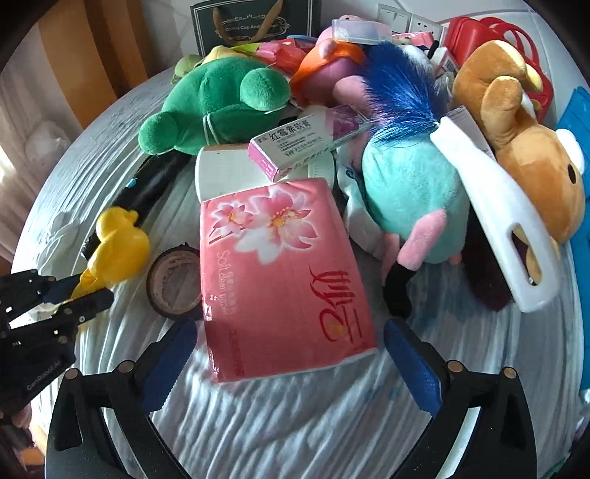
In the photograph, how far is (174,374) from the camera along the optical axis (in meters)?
0.078

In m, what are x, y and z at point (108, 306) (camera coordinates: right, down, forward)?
(-0.147, 0.044, 0.137)

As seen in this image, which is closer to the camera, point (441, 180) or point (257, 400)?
point (441, 180)

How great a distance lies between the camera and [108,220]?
5.33 inches

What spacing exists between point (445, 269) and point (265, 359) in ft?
0.546

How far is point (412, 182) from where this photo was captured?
4.44 inches

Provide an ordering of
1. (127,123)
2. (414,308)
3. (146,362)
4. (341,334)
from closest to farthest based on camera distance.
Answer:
(146,362), (341,334), (414,308), (127,123)

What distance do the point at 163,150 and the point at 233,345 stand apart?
161 millimetres

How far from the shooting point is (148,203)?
0.596ft

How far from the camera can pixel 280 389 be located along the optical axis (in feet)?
0.429

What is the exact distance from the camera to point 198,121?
0.497 feet

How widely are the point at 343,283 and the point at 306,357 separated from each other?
0.137 ft

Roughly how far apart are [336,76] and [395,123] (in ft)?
0.387

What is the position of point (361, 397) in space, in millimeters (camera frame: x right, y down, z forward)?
(48, 99, 127)

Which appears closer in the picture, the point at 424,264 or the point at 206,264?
the point at 206,264

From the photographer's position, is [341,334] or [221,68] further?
[221,68]

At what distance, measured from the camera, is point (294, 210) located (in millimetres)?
132

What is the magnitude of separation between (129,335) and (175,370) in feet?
0.340

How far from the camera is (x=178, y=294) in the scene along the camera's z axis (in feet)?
0.519

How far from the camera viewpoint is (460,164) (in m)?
0.068

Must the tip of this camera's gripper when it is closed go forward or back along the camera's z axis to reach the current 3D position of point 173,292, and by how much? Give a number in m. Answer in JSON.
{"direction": "forward", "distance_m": 0.029}

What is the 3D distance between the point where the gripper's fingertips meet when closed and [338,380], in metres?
0.059

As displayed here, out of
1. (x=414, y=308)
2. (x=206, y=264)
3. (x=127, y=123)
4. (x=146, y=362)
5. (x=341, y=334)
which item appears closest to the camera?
(x=146, y=362)

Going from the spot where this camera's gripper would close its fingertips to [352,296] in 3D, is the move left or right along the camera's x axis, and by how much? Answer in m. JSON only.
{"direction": "right", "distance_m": 0.030}

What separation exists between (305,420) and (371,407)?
0.046 meters

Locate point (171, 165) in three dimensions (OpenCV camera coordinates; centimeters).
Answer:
(-11.7, -8.5, 19.0)

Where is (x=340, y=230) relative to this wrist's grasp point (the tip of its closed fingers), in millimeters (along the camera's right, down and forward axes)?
(28, -49, 0)
